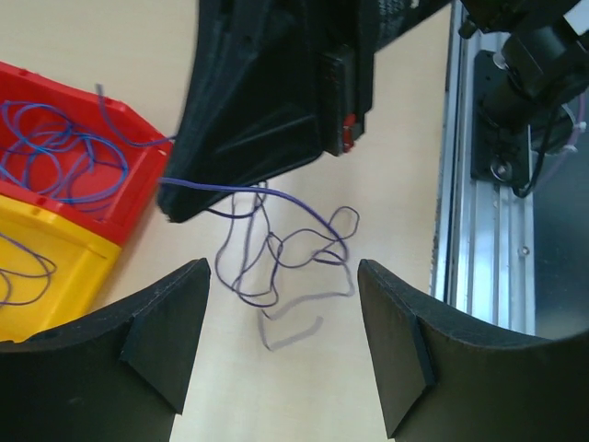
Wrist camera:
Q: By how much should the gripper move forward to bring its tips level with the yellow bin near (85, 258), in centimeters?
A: 10.1 centimeters forward.
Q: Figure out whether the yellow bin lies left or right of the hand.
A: I'm going with left.
